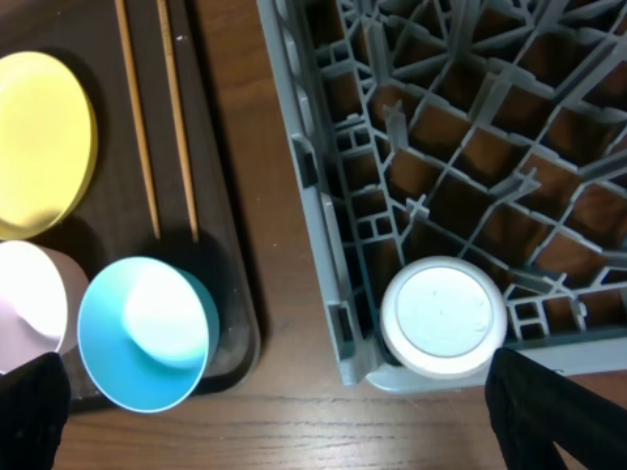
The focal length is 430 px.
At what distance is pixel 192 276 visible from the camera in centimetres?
34.3

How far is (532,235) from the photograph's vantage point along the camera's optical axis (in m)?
0.296

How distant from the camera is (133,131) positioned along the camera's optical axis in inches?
14.64

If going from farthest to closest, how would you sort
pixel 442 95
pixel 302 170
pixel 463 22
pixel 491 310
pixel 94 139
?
pixel 94 139 > pixel 442 95 > pixel 463 22 > pixel 302 170 > pixel 491 310

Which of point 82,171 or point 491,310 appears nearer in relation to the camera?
point 491,310

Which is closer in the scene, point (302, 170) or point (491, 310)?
point (491, 310)

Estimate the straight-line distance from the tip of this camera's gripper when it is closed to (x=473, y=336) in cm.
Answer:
13.9

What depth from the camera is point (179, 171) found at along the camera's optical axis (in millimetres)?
360

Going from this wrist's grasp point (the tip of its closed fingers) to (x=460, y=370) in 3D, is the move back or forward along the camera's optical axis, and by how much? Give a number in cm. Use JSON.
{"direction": "forward", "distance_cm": 11.1}

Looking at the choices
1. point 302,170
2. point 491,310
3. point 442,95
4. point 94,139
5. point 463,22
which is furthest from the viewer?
point 94,139

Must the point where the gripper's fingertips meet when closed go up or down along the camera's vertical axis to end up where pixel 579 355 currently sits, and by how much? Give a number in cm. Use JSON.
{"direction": "down", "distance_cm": 3.7}

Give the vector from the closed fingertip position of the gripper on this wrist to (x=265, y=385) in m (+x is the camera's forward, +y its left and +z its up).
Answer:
(0.247, 0.029, -0.088)

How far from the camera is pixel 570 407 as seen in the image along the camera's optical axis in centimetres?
7.5

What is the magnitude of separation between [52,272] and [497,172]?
37.6 centimetres

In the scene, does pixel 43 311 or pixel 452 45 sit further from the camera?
pixel 43 311

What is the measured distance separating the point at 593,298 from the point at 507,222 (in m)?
0.068

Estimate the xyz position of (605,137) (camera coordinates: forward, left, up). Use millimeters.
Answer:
(284, -182, 61)

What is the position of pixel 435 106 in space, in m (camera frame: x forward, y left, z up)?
(0.311, -0.086, 0.092)

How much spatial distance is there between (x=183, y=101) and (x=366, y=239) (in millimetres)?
199

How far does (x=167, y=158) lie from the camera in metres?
0.363

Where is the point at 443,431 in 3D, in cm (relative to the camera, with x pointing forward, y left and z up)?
(31.1, -9.1, -14.0)

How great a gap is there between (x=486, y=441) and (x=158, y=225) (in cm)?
30.3

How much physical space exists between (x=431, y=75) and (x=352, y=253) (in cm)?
14.0

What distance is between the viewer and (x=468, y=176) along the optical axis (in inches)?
11.48

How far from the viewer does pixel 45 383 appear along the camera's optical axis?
8.2cm

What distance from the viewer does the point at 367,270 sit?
317 mm

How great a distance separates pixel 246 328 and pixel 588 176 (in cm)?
26.0
